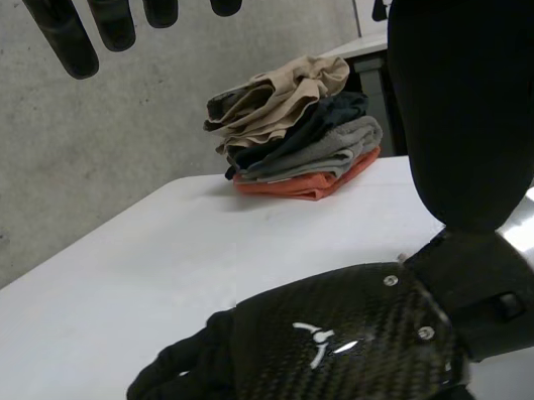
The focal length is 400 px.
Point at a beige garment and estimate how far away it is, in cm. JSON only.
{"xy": [278, 96], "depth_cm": 59.8}
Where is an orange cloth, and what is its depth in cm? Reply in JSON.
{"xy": [315, 186], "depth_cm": 62.4}
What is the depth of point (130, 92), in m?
0.92
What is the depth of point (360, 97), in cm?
65.3
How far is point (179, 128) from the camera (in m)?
1.06
